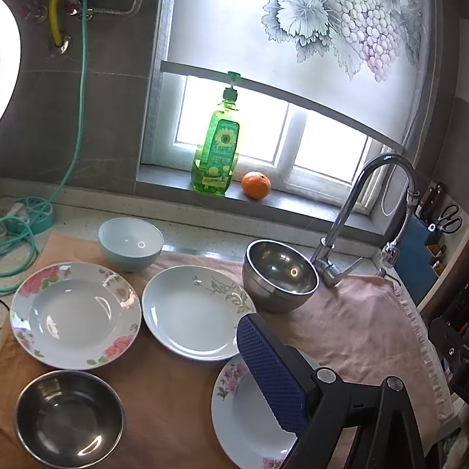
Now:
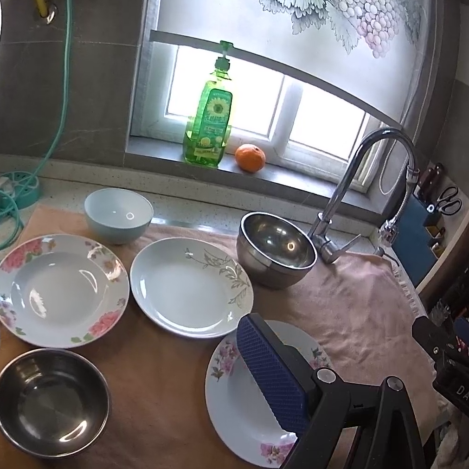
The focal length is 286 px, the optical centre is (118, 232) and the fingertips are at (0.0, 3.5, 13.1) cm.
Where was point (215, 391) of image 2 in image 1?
[221, 409]
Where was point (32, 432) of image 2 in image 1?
[50, 447]
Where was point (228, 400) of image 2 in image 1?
[232, 417]
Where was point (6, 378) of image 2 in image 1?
[26, 397]
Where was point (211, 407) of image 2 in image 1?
[217, 424]
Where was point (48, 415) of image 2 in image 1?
[66, 432]
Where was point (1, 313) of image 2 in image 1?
[20, 336]
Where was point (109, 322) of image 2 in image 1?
[123, 346]
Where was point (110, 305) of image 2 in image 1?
[123, 330]
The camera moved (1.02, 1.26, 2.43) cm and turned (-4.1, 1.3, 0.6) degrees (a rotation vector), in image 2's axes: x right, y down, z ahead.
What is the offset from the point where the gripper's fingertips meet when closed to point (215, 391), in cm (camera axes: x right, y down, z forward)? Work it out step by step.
In image 1: (221, 409)
Lens distortion: too large to triangulate
Estimated depth ≈ 26.6 cm
Right of the camera ≈ 10.7 cm
Down from the camera ≈ 17.5 cm
Offset = (right, down, depth) - fingertips = (10.7, 17.5, 26.6) - (0.0, 3.5, 13.1) = (10.7, 14.0, 13.5) cm
Would the fingertips close on that exact spot? no
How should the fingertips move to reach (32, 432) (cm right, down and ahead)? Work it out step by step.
In image 1: (50, 447)
Lens distortion: too large to triangulate
Estimated depth ≈ 21.9 cm
Right of the camera ≈ -8.4 cm
Down from the camera ≈ 19.5 cm
Offset = (right, down, depth) - fingertips = (-8.4, 19.5, 21.9) - (0.0, 3.5, 13.1) = (-8.4, 16.0, 8.8) cm
Would the fingertips close on that exact spot? no
